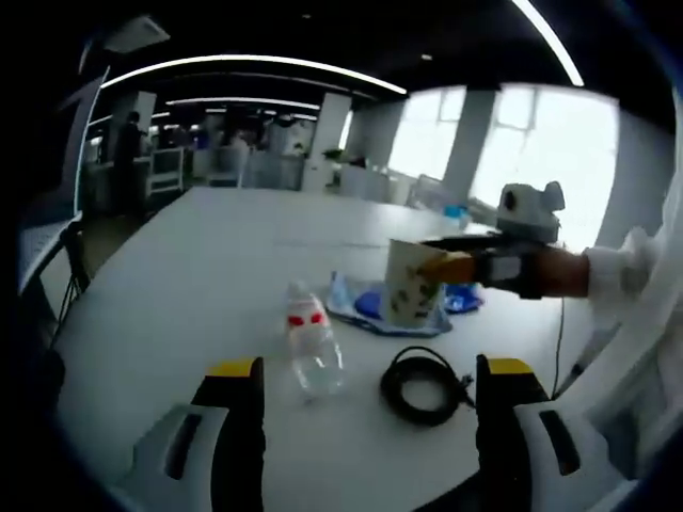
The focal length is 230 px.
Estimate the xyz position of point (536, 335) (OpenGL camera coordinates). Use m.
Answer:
(0.416, -0.174, -0.411)

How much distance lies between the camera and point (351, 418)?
20.1 cm

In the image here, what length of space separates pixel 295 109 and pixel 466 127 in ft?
13.796

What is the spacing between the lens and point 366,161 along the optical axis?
11.631ft

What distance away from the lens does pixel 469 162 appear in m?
2.604

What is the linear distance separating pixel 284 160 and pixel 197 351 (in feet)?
4.999

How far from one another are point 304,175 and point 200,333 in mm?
1448

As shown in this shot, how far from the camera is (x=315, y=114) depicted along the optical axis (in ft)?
15.771

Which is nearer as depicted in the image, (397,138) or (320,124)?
(397,138)

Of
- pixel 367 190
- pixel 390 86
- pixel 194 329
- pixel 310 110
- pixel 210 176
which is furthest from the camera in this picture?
pixel 310 110

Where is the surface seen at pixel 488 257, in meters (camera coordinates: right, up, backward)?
(0.112, 0.005, -0.182)

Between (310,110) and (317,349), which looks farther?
(310,110)

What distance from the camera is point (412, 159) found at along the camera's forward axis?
12.193ft

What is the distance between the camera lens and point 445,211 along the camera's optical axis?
1881 millimetres

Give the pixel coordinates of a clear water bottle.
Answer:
(311, 339)

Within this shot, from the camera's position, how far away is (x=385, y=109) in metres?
4.312

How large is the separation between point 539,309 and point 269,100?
602.5cm

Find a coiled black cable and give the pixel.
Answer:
[425,386]

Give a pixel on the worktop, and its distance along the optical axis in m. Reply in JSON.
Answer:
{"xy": [212, 256], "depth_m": 0.400}

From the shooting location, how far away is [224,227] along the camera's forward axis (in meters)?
0.528
